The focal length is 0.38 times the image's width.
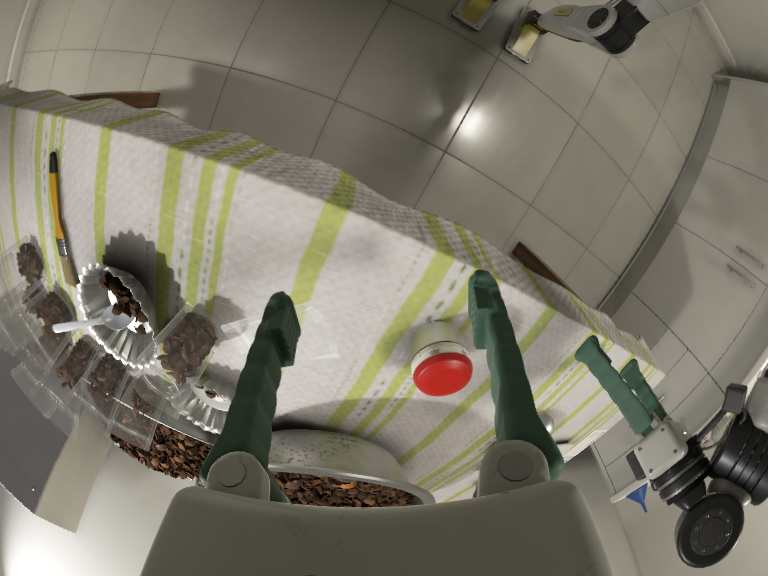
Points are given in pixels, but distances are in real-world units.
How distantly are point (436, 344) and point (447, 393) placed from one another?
56 millimetres

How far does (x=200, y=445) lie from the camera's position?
1.284 feet

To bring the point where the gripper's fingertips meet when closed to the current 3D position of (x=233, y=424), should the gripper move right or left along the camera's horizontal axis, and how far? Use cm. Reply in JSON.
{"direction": "left", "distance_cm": 5.0}

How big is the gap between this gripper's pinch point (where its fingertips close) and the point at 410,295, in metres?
0.12

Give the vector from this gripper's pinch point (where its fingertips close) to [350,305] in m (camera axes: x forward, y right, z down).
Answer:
(0.118, -0.032, 0.007)

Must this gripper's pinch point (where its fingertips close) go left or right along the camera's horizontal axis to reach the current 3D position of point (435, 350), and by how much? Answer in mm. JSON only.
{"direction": "right", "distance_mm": 51}

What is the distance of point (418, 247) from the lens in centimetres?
26.4

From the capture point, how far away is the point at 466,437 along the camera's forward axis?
17.92 inches

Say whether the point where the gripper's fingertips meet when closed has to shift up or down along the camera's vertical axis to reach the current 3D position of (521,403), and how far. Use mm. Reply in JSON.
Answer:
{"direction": "down", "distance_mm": 26}

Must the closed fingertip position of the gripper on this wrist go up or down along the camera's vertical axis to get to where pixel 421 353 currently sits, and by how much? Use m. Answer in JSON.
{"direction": "down", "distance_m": 0.053}

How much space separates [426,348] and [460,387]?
0.06 meters

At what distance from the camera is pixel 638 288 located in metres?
1.04

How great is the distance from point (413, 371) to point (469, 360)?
5.6cm

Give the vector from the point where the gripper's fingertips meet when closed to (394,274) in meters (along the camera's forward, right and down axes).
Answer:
(0.102, 0.012, -0.023)

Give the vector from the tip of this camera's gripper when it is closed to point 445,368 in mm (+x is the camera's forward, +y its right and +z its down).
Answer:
(86, 59, 65)

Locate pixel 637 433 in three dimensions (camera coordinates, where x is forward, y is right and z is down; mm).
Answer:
(182, 245, 141)

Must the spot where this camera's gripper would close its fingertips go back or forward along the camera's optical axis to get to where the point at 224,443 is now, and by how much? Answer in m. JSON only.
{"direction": "back", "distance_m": 0.100}

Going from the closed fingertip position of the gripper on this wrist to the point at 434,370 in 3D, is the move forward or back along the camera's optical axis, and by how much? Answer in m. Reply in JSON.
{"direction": "forward", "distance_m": 0.088}

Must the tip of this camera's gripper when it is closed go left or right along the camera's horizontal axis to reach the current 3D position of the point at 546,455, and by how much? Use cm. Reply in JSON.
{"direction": "right", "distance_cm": 4.6}

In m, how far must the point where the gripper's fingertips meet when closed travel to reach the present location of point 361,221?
0.10
